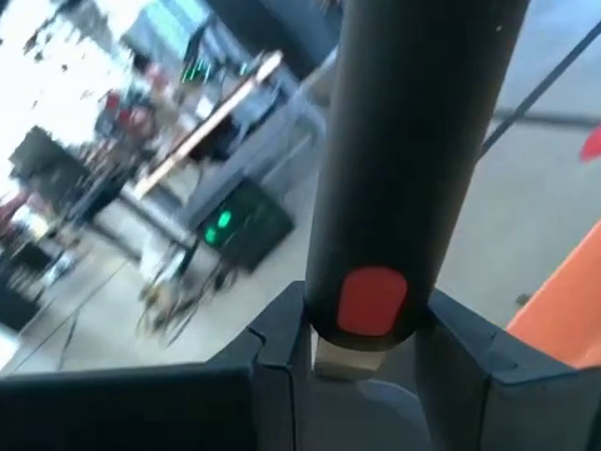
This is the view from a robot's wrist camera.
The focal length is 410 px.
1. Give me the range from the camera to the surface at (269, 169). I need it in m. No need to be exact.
Roughly 3.30 m.
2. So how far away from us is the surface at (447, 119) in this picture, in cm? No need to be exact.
6 cm or so.
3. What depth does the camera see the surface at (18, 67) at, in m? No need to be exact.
Roughly 4.13 m from the viewpoint.
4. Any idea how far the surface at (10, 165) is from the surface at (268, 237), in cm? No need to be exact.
About 190 cm, straight-line.
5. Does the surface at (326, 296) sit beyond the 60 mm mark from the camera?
yes
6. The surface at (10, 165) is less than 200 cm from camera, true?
no
